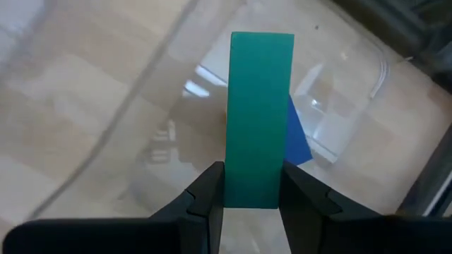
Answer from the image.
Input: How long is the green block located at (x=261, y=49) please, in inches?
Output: 2.8
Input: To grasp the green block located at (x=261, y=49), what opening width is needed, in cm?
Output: 2.4
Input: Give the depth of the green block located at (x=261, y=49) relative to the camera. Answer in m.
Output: 0.090
